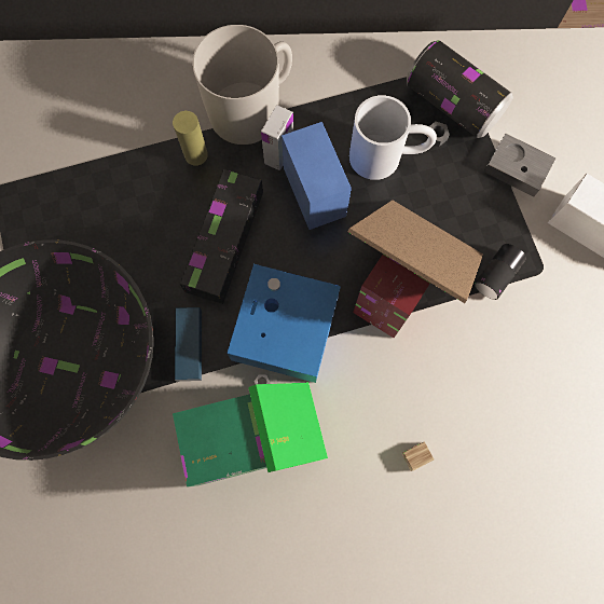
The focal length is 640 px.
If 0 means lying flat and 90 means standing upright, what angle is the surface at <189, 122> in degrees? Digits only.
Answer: 0
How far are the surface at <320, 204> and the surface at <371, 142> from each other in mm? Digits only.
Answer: 91
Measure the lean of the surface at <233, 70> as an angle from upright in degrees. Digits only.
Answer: 3
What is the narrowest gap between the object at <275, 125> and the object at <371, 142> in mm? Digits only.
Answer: 73
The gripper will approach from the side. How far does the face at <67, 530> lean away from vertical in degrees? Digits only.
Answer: 90
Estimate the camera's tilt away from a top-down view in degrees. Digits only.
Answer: 15
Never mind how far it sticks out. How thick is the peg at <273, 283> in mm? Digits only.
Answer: 14
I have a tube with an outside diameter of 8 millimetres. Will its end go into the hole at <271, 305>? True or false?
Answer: true
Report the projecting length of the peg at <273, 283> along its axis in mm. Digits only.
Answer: 7
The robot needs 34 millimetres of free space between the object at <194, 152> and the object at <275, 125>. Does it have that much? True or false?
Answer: true
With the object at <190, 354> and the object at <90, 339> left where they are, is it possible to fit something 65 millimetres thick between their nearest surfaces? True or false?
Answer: false
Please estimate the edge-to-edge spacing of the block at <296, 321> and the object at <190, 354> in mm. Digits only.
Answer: 35
